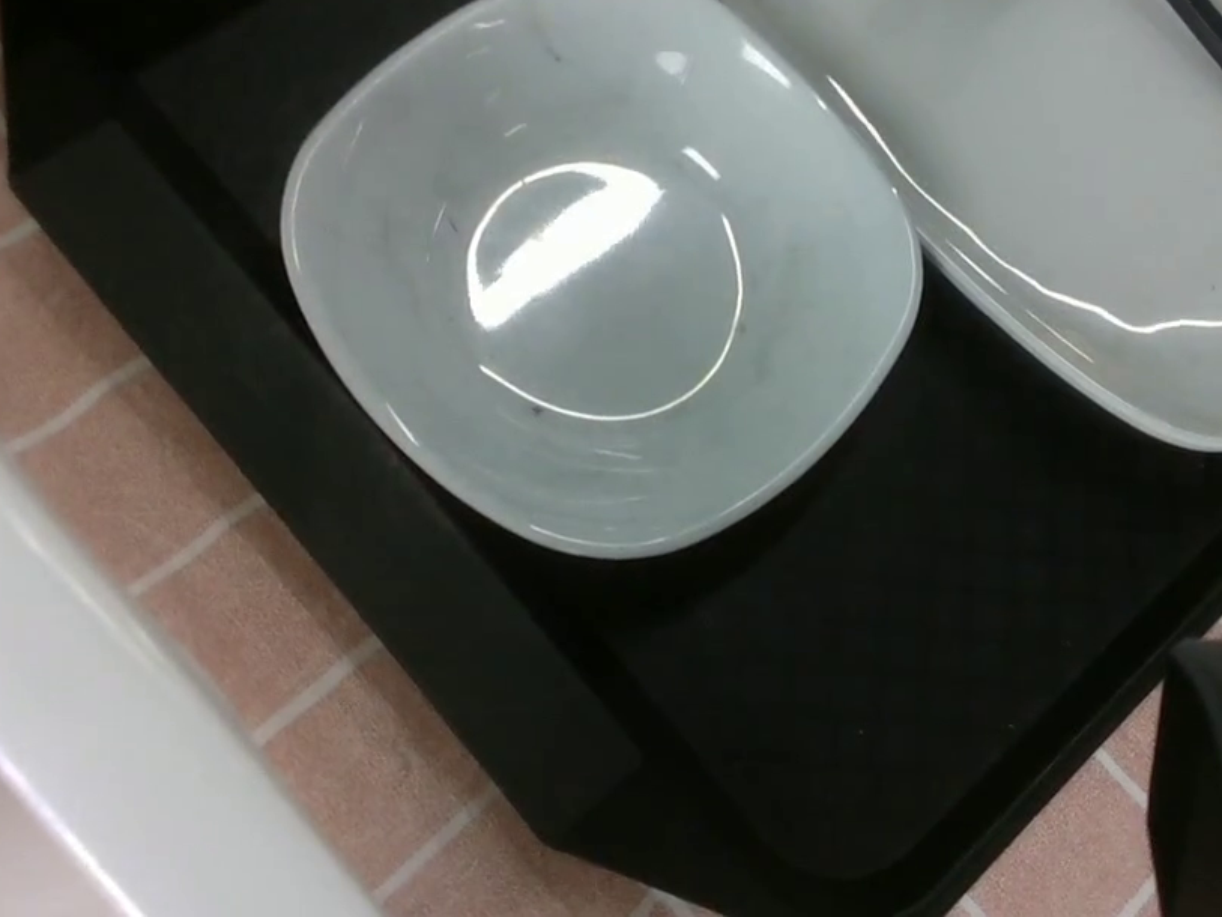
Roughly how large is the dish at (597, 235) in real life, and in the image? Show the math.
Actual size ≈ 12.8 cm
Edge pixels: (409, 46), (791, 481)
Size in the image = √((791 − 409)² + (481 − 46)²) = 579 px
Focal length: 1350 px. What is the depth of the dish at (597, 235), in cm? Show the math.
Distance from the camera = focal length × actual size / size in the image = 1350 × 12.8 / 579 = 29.8 cm
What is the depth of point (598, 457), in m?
0.301
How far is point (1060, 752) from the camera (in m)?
0.315
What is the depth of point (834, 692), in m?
0.308
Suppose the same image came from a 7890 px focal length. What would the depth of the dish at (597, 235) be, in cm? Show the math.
Distance from the camera = focal length × actual size / size in the image = 7890 × 12.8 / 579 = 174.4 cm
